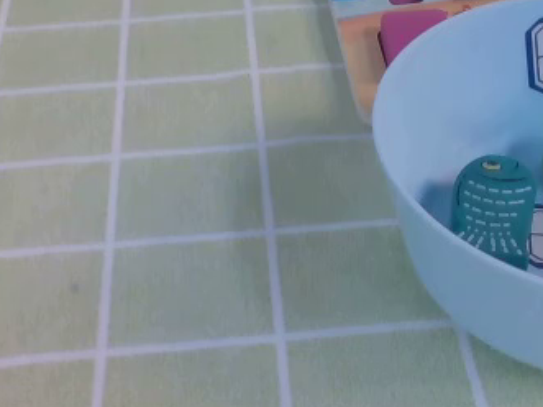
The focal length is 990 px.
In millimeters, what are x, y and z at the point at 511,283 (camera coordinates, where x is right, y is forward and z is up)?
(51, 213, -17)

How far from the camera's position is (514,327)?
0.226 m

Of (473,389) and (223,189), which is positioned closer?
(473,389)

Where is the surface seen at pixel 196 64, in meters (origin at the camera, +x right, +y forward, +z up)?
(-0.026, 0.343, 0.048)

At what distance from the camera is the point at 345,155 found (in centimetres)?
30.3

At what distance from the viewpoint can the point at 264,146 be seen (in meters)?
0.309

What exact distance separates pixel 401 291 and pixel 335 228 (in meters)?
0.029

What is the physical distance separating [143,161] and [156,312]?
62mm

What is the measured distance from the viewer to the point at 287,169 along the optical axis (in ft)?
0.984

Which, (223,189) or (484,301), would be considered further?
(223,189)

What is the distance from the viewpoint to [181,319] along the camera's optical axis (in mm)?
259

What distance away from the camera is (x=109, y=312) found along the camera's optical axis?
262 mm

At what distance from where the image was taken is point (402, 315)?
0.840 ft

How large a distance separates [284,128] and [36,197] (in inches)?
3.11

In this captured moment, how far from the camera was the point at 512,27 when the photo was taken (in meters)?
0.283

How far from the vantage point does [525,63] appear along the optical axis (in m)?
0.287

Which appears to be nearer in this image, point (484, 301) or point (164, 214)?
point (484, 301)

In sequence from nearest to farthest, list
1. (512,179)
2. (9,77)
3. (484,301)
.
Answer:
(484,301) < (512,179) < (9,77)

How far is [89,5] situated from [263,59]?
7.7cm

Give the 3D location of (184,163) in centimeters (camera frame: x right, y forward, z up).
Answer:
(-2.7, 30.5, 1.2)

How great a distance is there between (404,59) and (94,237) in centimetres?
10.0

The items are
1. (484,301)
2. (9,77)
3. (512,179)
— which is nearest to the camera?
(484,301)

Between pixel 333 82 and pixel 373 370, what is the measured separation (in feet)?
0.389
